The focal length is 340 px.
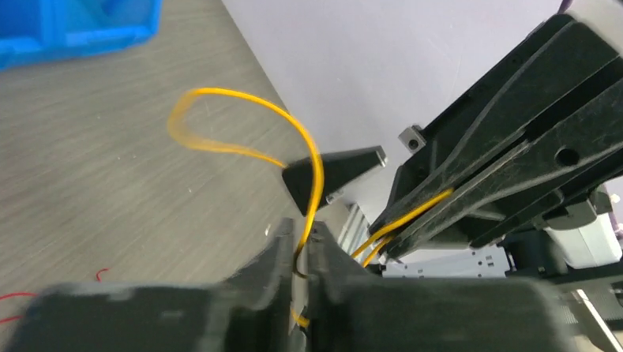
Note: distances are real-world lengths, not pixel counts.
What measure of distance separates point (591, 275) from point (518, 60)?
0.390 meters

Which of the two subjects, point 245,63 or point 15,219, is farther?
point 245,63

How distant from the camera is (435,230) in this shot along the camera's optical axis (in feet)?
0.440

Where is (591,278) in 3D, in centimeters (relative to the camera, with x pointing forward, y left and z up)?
(40.7, -33.8, -12.3)

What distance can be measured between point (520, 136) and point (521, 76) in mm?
25

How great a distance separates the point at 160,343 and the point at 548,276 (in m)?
0.537

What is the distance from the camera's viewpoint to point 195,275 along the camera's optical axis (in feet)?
1.539

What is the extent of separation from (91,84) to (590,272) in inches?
26.49

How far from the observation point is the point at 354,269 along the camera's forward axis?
8.7cm

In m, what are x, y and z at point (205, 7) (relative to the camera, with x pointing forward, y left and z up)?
(0.697, 0.217, 0.345)

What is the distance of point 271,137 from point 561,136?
2.033 feet

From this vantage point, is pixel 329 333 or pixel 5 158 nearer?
pixel 329 333

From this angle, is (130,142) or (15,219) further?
(130,142)

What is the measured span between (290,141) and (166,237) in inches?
15.41

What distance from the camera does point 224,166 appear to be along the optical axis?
0.587 metres

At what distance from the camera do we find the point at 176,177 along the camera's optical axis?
500mm

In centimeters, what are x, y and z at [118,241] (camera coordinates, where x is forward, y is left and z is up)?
(40.3, 23.1, -7.9)

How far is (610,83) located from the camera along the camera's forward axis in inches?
5.21

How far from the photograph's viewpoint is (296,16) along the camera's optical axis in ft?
2.466

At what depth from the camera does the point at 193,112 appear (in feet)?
1.881

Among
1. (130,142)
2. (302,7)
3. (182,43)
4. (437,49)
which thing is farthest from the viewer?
(302,7)

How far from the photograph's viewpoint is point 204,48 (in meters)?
0.653

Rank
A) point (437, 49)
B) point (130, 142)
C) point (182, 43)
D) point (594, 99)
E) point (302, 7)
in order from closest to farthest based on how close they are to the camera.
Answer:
point (594, 99) < point (130, 142) < point (182, 43) < point (437, 49) < point (302, 7)
